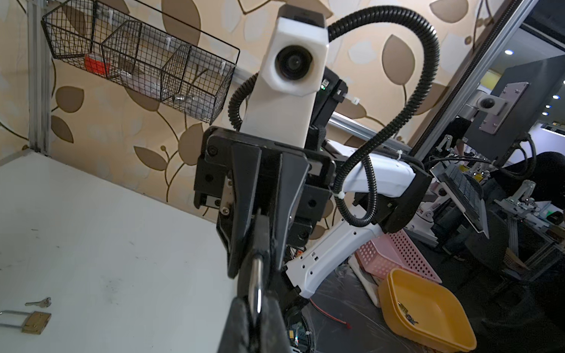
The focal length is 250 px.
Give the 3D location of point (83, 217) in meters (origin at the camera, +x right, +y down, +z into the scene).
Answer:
(-0.488, 0.094, 0.570)

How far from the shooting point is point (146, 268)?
21.62 inches

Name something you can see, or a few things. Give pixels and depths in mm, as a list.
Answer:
- key (37, 301): 406 mm
- brass padlock (24, 322): 373 mm

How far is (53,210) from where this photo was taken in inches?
21.54

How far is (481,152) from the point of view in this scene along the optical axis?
66.0 cm

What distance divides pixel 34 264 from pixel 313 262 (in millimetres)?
543

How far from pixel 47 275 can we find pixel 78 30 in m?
0.534

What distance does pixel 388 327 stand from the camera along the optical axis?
0.750 m

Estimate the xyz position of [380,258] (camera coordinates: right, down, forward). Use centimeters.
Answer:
(30.5, 24.4, 85.4)

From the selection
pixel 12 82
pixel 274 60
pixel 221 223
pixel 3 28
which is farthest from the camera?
pixel 12 82

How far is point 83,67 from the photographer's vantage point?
1.660 ft

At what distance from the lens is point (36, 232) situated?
49.2 centimetres

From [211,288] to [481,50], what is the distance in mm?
810

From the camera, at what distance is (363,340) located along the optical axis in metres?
0.673

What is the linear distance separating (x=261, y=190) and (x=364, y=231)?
381 mm

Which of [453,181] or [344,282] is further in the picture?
[344,282]

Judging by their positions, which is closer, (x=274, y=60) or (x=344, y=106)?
(x=274, y=60)

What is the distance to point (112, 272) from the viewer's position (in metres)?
0.507
